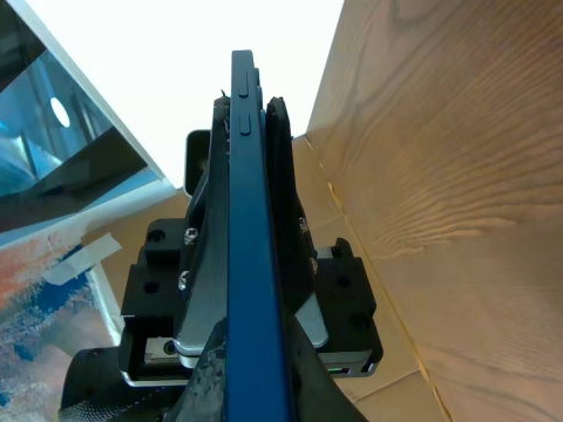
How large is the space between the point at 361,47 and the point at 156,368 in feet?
1.651

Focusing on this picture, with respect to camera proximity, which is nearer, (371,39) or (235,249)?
(235,249)

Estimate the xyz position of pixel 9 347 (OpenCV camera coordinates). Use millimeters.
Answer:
(-577, 291, 754)

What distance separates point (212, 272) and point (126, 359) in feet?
0.221

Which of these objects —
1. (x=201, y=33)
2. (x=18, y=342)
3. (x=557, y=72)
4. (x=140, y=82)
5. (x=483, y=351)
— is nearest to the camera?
(x=557, y=72)

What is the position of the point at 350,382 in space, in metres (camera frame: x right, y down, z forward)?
(0.148, 0.375, 0.846)

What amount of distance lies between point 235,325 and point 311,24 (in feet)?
1.787

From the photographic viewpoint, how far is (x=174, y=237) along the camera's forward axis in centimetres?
16.3

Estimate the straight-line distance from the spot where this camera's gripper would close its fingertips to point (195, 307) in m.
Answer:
0.026

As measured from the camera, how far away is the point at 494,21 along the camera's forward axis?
1.054ft

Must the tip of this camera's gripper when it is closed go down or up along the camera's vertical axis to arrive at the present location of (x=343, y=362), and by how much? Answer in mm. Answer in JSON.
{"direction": "down", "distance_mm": 20}

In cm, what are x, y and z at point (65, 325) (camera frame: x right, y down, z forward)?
(-46.4, 24.6, 77.3)

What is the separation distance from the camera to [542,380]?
475 mm

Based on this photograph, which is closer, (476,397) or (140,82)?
(140,82)

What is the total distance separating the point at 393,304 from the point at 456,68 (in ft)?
1.966

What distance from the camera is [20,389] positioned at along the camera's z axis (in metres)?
0.743

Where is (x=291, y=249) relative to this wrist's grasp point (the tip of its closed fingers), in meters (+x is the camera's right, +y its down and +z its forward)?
(0.012, -0.023, 0.020)

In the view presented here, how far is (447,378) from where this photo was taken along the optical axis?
29.80 inches

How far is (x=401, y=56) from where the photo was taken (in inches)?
18.01

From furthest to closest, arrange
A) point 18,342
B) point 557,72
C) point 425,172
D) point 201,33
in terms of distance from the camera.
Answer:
point 18,342, point 425,172, point 201,33, point 557,72

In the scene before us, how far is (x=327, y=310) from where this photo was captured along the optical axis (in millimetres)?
153

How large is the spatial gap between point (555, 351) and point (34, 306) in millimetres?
893

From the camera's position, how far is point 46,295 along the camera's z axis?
779mm

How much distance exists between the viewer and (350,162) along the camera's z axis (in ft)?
2.472

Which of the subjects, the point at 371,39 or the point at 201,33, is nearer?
the point at 201,33

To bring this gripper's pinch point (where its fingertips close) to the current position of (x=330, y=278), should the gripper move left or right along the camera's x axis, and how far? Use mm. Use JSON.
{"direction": "right", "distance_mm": 30}

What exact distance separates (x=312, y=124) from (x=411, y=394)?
629mm
